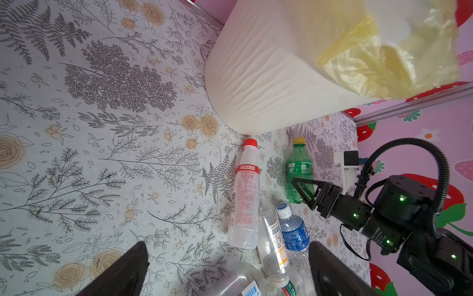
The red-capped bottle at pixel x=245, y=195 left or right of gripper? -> Right.
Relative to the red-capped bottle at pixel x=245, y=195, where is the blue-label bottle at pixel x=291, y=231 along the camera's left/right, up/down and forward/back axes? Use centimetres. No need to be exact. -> Right 11 centimeters, down 9 centimeters, forward 5 centimeters.
